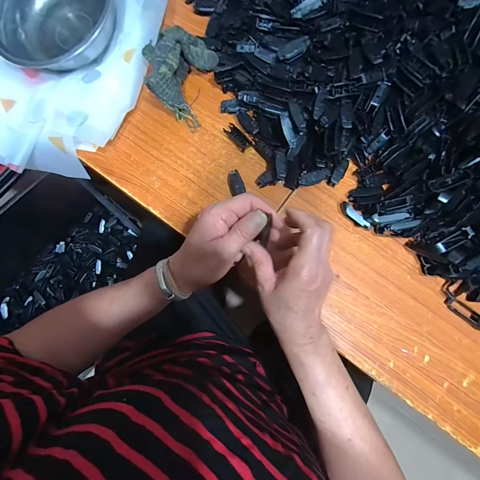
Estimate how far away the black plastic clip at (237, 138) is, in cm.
39.7
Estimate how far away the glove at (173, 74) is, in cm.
38.2
